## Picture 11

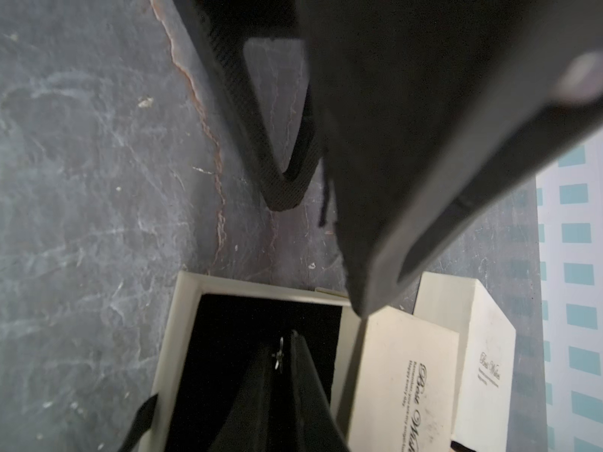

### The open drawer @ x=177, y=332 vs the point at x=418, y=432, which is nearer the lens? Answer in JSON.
{"value": "open drawer @ x=177, y=332"}

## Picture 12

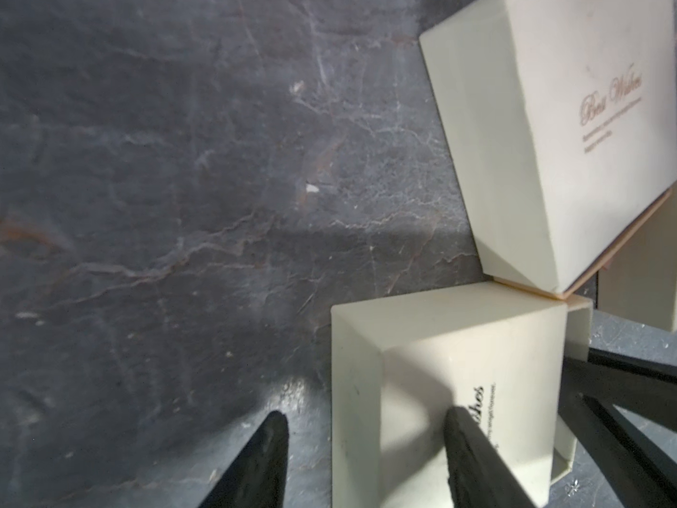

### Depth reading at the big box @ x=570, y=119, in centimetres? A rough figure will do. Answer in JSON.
{"value_cm": 10}

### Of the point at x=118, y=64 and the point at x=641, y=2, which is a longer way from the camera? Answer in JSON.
{"value": "point at x=641, y=2"}

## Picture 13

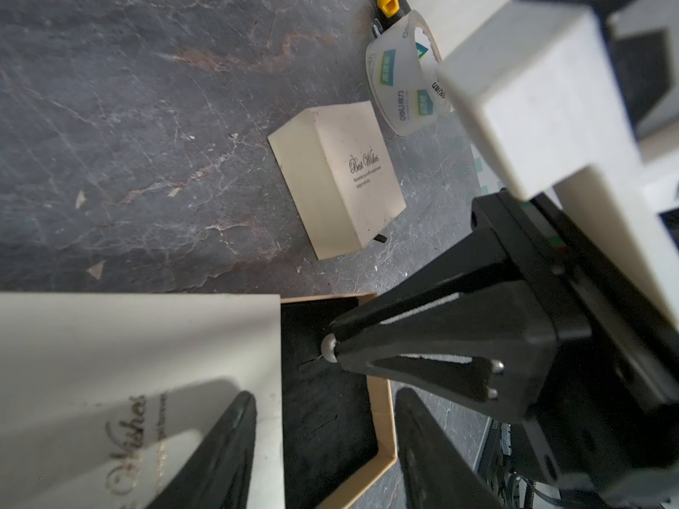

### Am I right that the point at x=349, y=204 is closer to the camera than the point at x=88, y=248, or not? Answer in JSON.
{"value": false}

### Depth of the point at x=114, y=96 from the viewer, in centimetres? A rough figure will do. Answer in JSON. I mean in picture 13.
{"value_cm": 11}

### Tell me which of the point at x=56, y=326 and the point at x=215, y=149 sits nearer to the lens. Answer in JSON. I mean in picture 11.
{"value": "point at x=56, y=326"}

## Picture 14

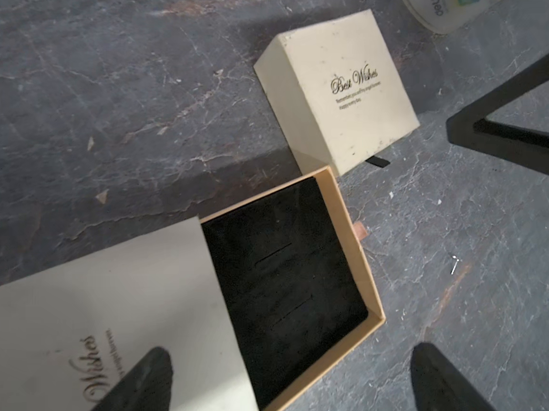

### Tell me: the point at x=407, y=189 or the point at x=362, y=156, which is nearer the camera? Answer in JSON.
{"value": "point at x=362, y=156"}

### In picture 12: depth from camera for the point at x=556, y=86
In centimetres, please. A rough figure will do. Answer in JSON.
{"value_cm": 9}

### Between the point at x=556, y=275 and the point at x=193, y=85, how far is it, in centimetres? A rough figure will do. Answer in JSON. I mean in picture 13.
{"value_cm": 18}

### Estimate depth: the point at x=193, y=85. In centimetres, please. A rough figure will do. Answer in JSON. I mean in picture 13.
{"value_cm": 14}

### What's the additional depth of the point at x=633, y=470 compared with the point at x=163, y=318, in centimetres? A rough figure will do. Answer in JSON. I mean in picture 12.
{"value_cm": 2}

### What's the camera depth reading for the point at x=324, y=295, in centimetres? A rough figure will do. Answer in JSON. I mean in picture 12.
{"value_cm": 11}

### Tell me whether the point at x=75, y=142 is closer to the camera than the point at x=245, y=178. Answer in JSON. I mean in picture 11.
{"value": true}

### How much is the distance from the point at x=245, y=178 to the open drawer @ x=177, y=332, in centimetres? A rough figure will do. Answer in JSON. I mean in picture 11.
{"value_cm": 6}

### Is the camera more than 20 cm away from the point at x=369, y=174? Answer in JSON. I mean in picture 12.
{"value": false}

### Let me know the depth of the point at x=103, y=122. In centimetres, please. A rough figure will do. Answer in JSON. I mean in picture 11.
{"value_cm": 8}

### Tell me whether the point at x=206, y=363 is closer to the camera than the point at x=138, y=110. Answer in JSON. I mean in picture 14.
{"value": true}

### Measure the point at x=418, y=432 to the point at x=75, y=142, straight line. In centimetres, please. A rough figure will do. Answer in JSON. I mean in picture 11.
{"value_cm": 18}

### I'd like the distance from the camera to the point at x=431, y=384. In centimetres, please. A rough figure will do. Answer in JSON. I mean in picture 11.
{"value_cm": 14}

